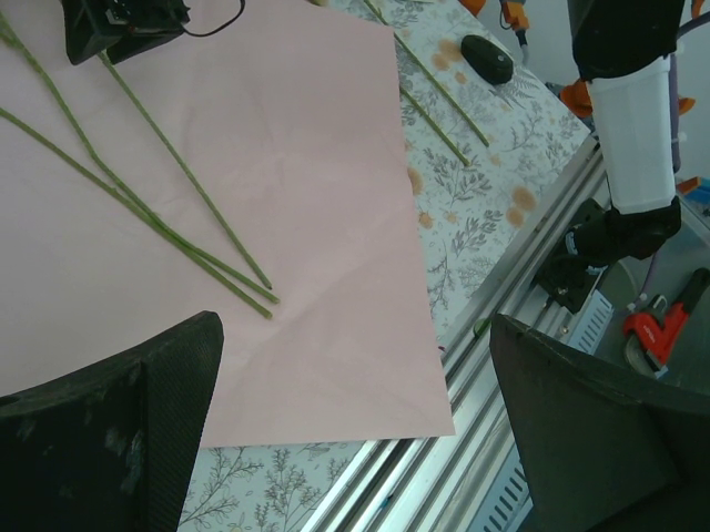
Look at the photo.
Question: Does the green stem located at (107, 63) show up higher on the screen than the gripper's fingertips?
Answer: Yes.

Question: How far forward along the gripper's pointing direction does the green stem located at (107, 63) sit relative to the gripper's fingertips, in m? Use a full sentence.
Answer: Along where the gripper points, the separation between its tips and the green stem located at (107, 63) is 0.354 m.

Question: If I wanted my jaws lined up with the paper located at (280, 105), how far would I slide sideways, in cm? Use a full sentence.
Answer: The arm's lateral step to align the jaws with the paper located at (280, 105) is 8.8 cm to the left.

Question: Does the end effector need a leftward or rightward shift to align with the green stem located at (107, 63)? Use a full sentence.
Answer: To center on the green stem located at (107, 63), the arm must translate left.

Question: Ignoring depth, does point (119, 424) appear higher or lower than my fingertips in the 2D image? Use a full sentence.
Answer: Point (119, 424) is lower in the 2D image.

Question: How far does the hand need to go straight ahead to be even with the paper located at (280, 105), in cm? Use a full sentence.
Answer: The approach-axis offset between the TCP and the paper located at (280, 105) is 38.3 cm.

